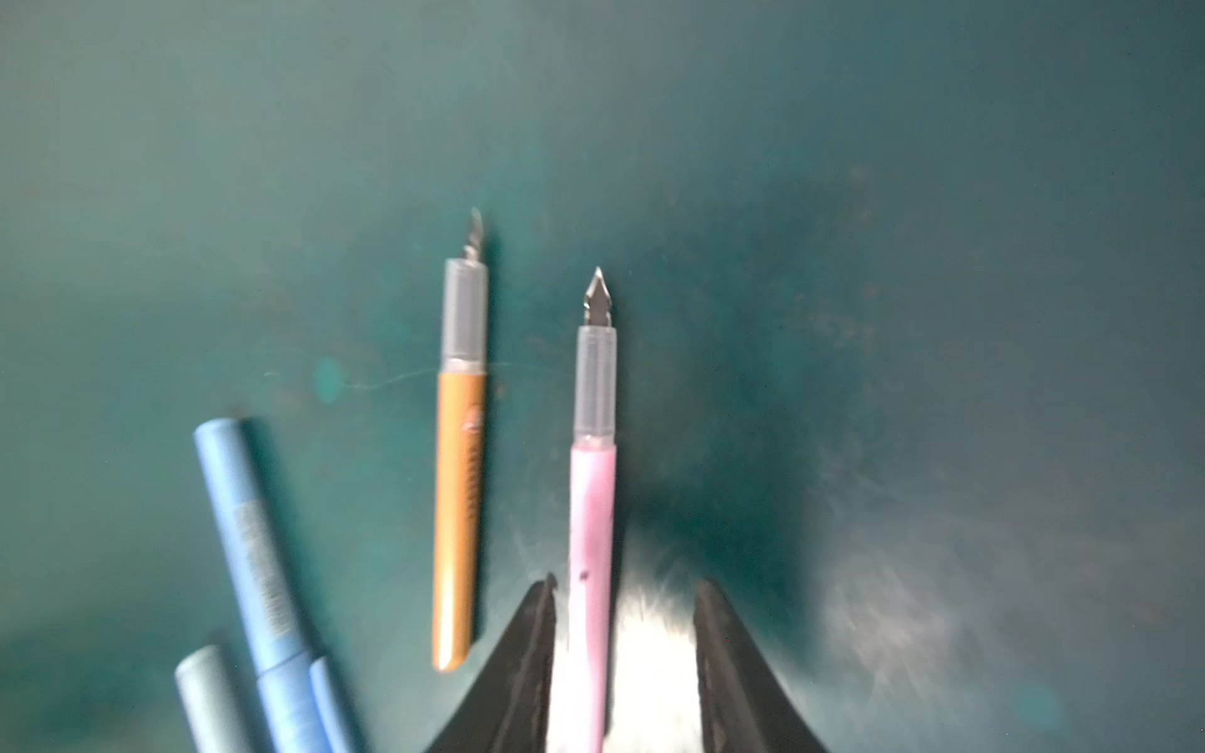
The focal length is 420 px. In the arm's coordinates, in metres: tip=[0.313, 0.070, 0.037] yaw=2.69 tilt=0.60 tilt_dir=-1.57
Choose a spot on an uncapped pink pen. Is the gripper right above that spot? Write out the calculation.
Uncapped pink pen: pixel (592, 496)
Going straight down, the gripper lands at: (642, 566)
Error right in the picture ≈ -0.011 m
Error up in the picture ≈ 0.019 m
Picture right, in the arm's axes = (cos(yaw), sin(yaw)) = (cos(2.69), sin(2.69)) = (-0.900, 0.436)
Picture up, in the arm's axes = (-sin(yaw), cos(yaw)) = (-0.436, -0.900)
Move = error right × picture right + error up × picture up = -0.011 × (-0.900, 0.436) + 0.019 × (-0.436, -0.900) = (0.002, -0.022) m
New position = tip + move = (0.313, 0.070) + (0.002, -0.022) = (0.315, 0.048) m
Length of the move = √(0.002² + (-0.022)²) = 0.022 m
Lined up (within 0.02 m)? 0.022 ≥ 0.02, so no
